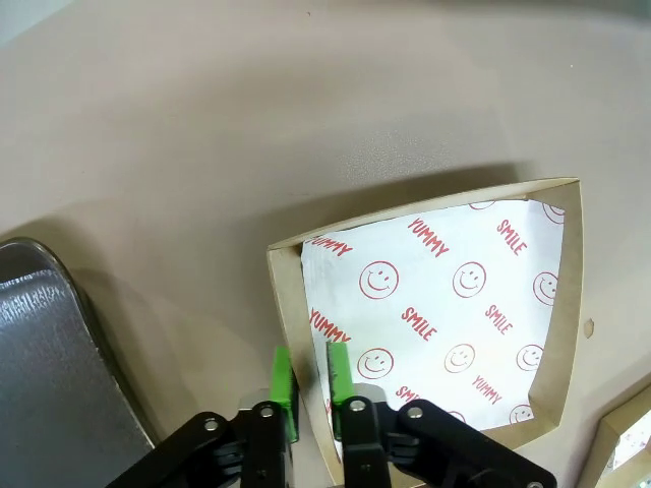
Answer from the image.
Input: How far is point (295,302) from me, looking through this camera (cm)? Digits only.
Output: 14.9
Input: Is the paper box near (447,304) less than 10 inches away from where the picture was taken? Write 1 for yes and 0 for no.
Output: 1
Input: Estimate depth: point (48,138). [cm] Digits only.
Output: 13.7
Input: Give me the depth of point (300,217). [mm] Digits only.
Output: 159
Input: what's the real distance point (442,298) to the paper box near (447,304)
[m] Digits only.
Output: 0.004
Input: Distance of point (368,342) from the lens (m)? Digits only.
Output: 0.174
